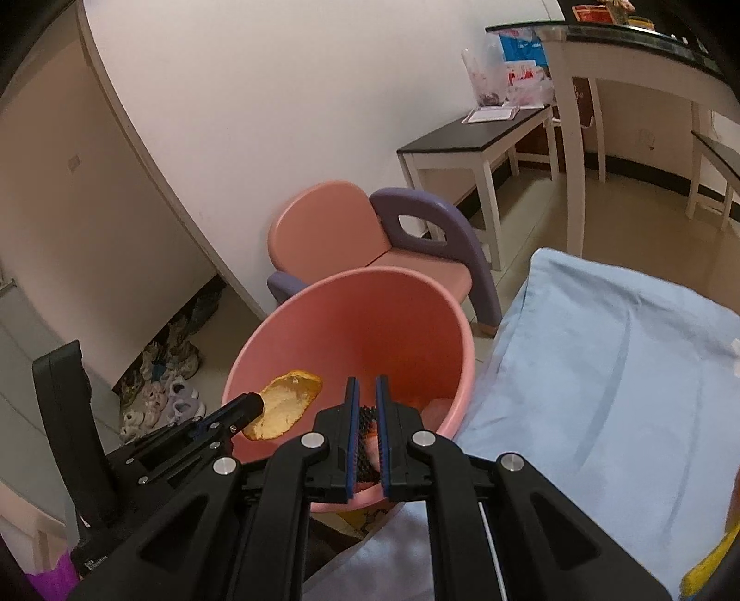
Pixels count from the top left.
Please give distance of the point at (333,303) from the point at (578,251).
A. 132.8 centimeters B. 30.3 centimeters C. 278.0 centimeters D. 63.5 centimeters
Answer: D.
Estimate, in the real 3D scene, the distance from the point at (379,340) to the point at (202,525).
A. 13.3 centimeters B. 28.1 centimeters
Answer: B.
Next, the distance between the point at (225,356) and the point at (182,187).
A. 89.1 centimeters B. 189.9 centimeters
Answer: A.
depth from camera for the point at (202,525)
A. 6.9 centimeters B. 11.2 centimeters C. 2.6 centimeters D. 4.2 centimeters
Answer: D.
